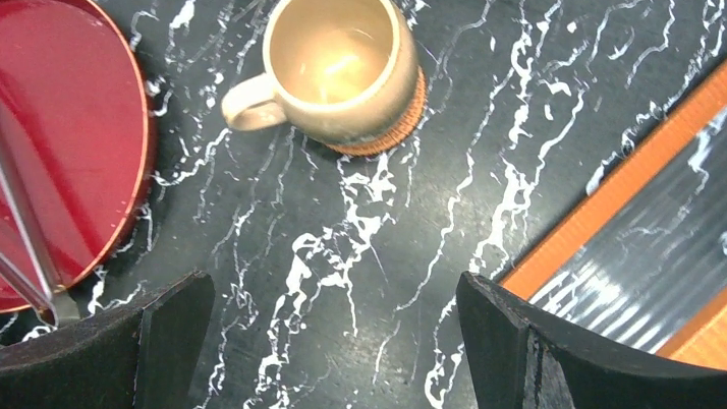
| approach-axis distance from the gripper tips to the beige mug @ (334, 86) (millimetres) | 207 |
